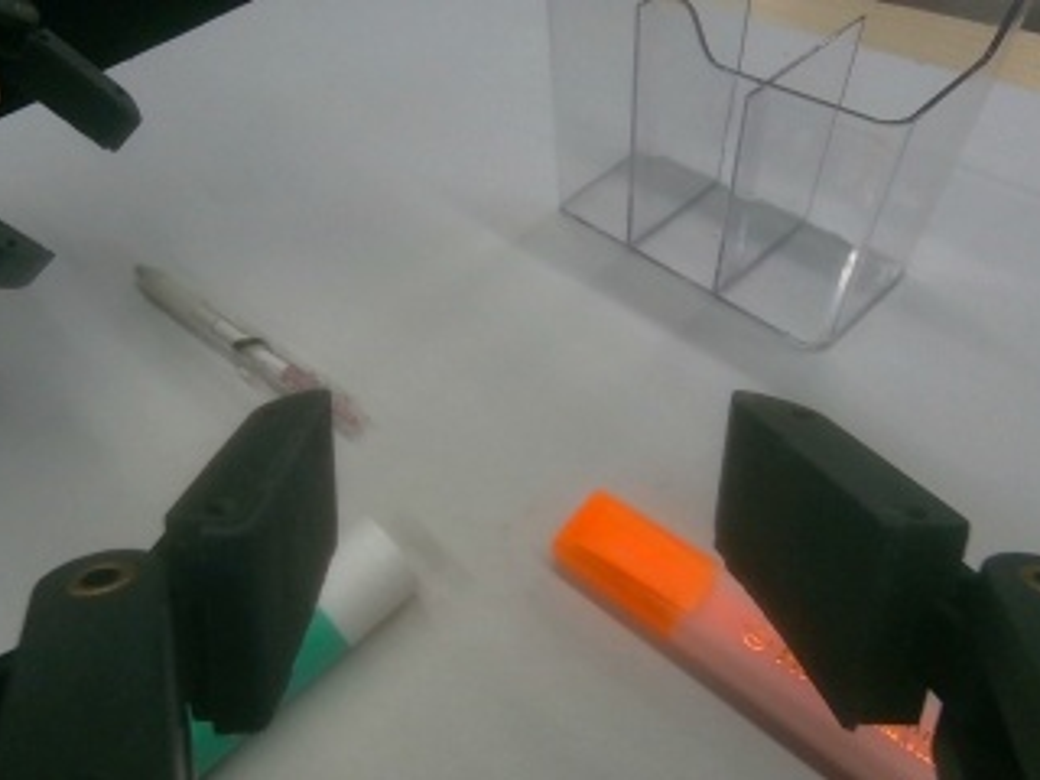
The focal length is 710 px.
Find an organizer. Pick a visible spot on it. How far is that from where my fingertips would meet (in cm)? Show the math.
Where the fingertips would meet: pixel (519, 431), depth ≈ 11.2 cm
Organizer: pixel (765, 121), depth ≈ 20.0 cm
Ahead = object depth − fingertip depth = 20.0 − 11.2 = 8.8 cm
Right of the fingertips ≈ 7.7 cm
Down from the fingertips ≈ -8.3 cm
Distance = √(ahead² + right² + down²) = √(8.8² + 7.7² + (-8.3)²) = 14.3 cm
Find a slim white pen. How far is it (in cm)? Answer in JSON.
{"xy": [261, 362], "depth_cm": 26.9}
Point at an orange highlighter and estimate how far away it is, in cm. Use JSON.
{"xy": [654, 576], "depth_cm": 18.5}
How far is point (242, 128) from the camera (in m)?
0.390
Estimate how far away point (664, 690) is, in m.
0.180
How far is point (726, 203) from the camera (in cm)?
23.0
